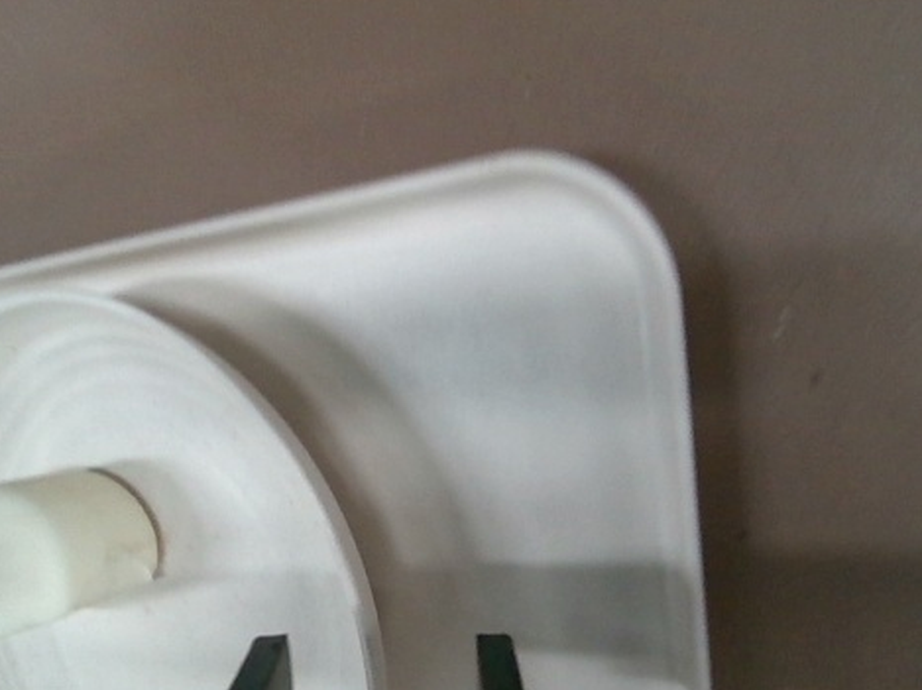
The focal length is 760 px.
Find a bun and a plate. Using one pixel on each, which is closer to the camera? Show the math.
Bun: at (50, 553), depth ≈ 20.7 cm
Plate: at (93, 376), depth ≈ 23.7 cm
Depths: 20.7 < 23.7
Closer: bun
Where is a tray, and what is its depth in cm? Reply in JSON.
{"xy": [527, 376], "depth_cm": 17.4}
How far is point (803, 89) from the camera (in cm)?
14.4
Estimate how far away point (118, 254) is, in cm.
22.5
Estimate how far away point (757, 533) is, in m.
0.159
